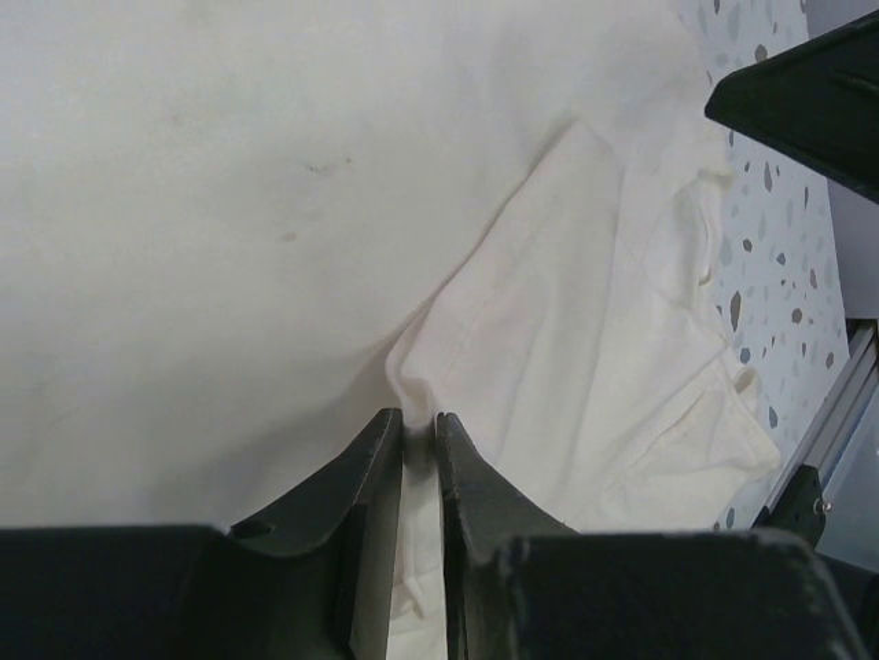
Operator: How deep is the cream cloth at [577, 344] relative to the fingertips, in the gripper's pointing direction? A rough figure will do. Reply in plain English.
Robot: Approximately 0.08 metres.
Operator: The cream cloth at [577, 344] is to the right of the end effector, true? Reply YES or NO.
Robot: YES
